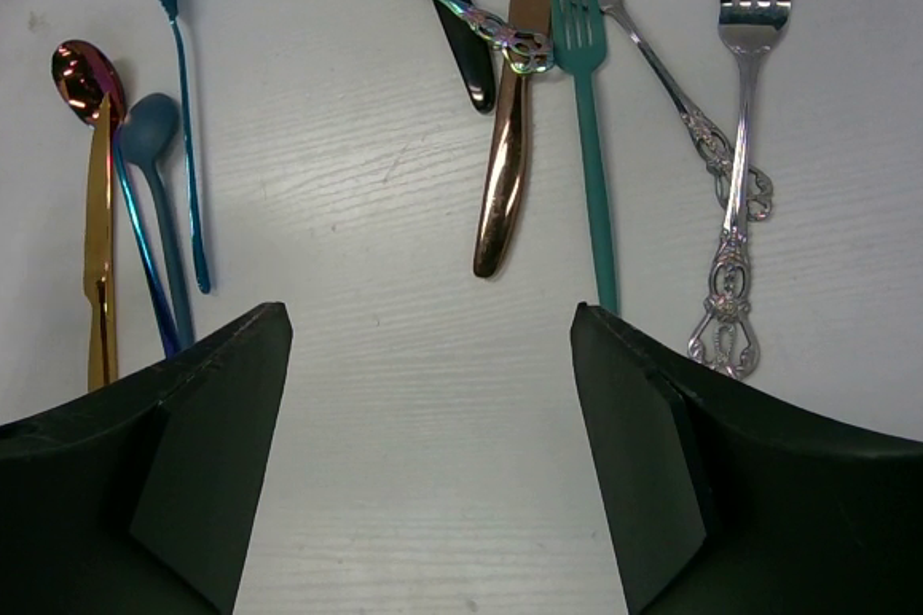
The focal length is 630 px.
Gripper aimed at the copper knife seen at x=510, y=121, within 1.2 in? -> No
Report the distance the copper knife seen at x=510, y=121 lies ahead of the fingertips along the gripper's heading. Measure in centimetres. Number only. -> 13.8
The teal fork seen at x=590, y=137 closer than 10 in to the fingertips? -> Yes
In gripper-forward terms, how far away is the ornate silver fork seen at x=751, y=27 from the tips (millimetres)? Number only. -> 145
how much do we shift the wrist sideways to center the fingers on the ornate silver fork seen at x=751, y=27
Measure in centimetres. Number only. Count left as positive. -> -13.0
